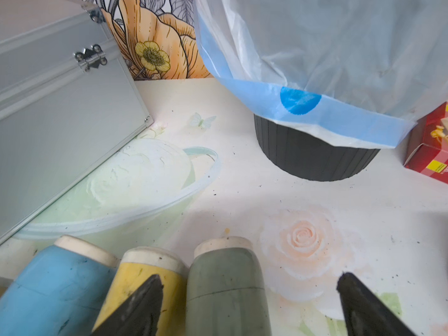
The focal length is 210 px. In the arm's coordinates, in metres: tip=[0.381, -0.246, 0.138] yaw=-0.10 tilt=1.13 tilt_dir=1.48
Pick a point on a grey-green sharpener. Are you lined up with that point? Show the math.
Grey-green sharpener: at (226, 295)
Where the gripper would land if it went straight down: (256, 304)
Offset right in the image ≈ -0.020 m
Offset up in the image ≈ 0.004 m
Image right, in the arm's axes = (cos(yaw), sin(yaw)) = (cos(-0.10), sin(-0.10)) = (0.995, -0.100)
Image up, in the arm's axes = (-sin(yaw), cos(yaw)) = (0.100, 0.995)
Move = offset right × image right + offset up × image up = -0.020 × (0.995, -0.100) + 0.004 × (0.100, 0.995) = (-0.019, 0.006) m
New position = tip + move = (0.381, -0.246) + (-0.019, 0.006) = (0.362, -0.240) m
Distance to move = √((-0.019)² + 0.006²) = 0.01992 m
Lined up (within 0.02 m)? 0.01992 < 0.02, so yes
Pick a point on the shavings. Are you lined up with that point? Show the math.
Shavings: at (393, 238)
Where the gripper would land if it went straight down: (256, 304)
Offset right in the image ≈ 0.153 m
Offset up in the image ≈ 0.069 m
Image right, in the arm's axes = (cos(yaw), sin(yaw)) = (cos(-0.10), sin(-0.10)) = (0.995, -0.100)
Image up, in the arm's axes = (-sin(yaw), cos(yaw)) = (0.100, 0.995)
Move = offset right × image right + offset up × image up = 0.153 × (0.995, -0.100) + 0.069 × (0.100, 0.995) = (0.159, 0.053) m
New position = tip + move = (0.381, -0.246) + (0.159, 0.053) = (0.540, -0.193) m
Distance to move = √(0.159² + 0.053²) = 0.168 m
Lined up (within 0.02 m)? 0.168 ≥ 0.02, so no
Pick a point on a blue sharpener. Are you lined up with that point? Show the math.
Blue sharpener: at (50, 298)
Where the gripper would land if it went straight down: (256, 304)
Offset right in the image ≈ -0.137 m
Offset up in the image ≈ 0.004 m
Image right, in the arm's axes = (cos(yaw), sin(yaw)) = (cos(-0.10), sin(-0.10)) = (0.995, -0.100)
Image up, in the arm's axes = (-sin(yaw), cos(yaw)) = (0.100, 0.995)
Move = offset right × image right + offset up × image up = -0.137 × (0.995, -0.100) + 0.004 × (0.100, 0.995) = (-0.136, 0.018) m
New position = tip + move = (0.381, -0.246) + (-0.136, 0.018) = (0.245, -0.228) m
Distance to move = √((-0.136)² + 0.018²) = 0.137 m
Lined up (within 0.02 m)? 0.137 ≥ 0.02, so no
